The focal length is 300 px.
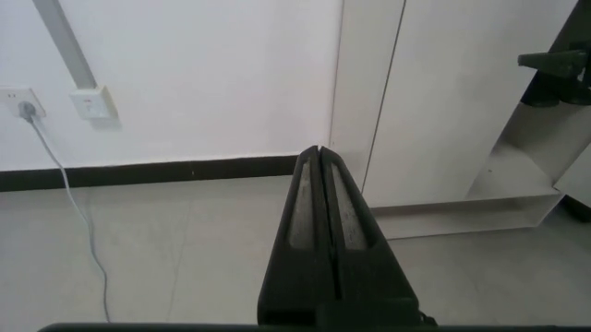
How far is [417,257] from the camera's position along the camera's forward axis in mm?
756

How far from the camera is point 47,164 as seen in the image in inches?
31.67

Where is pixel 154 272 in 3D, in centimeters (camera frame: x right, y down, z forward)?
(-33.1, 24.3, 70.7)

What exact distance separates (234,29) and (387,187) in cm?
48.1

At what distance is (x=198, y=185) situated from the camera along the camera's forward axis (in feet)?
2.899

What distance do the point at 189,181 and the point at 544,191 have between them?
0.944 metres

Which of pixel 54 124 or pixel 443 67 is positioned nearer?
pixel 443 67

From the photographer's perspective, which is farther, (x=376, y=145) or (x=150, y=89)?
(x=150, y=89)

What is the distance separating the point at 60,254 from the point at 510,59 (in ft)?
3.384

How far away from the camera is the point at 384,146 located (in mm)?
556

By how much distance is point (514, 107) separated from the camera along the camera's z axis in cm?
54.4

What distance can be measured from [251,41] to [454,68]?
0.431m

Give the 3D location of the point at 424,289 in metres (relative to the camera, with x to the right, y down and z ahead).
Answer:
(0.302, 0.279, 0.696)

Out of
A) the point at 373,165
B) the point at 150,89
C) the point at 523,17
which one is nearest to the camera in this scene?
the point at 523,17

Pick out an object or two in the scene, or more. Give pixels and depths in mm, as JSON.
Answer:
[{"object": "plugged wall socket", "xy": [22, 109], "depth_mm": 701}]

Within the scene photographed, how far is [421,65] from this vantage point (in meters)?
0.461

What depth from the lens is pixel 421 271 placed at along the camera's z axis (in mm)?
731

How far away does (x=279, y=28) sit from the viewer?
67.2 centimetres
